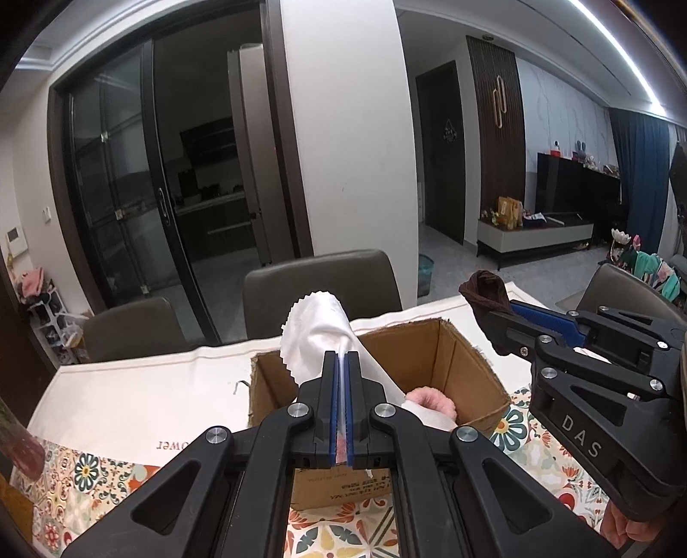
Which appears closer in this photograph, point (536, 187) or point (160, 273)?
point (160, 273)

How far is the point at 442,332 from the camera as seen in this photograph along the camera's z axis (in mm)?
306

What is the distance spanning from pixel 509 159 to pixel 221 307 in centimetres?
309.7

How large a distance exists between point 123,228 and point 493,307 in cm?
171.9

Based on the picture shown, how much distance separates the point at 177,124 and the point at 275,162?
97.94 inches

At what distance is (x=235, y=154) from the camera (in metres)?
2.800

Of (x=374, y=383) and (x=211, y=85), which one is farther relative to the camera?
(x=211, y=85)

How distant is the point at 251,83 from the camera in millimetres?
1022

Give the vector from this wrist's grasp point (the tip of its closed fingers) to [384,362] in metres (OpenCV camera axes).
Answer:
(0.056, 0.055, 0.194)

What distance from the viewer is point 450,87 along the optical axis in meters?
1.992

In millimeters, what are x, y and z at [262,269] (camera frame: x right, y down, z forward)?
(-185, -54, 611)

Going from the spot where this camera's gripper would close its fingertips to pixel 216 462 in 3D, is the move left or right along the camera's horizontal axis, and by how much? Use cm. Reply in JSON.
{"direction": "left", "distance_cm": 3.4}

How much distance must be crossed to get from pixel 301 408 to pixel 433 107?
11.426ft

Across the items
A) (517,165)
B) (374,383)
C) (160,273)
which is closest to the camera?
(374,383)

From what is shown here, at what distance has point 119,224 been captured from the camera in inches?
43.57

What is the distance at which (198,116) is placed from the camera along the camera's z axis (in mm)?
2361

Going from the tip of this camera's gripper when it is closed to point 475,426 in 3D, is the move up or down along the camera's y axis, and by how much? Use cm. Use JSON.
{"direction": "down", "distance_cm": 8.0}

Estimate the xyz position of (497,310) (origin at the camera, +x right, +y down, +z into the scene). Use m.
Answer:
(0.088, 0.010, 0.130)

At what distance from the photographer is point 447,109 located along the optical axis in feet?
7.333

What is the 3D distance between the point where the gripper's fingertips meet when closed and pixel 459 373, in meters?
0.218

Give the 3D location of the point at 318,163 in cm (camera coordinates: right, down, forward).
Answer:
(-10.3, -60.7, 114.4)

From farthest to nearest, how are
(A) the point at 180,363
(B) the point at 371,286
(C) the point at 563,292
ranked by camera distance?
(C) the point at 563,292 > (B) the point at 371,286 > (A) the point at 180,363

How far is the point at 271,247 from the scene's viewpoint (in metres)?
1.522

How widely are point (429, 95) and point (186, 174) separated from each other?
3245 mm

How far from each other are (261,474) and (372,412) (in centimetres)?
4.1

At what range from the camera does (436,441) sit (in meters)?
0.069

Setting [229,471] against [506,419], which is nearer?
[229,471]
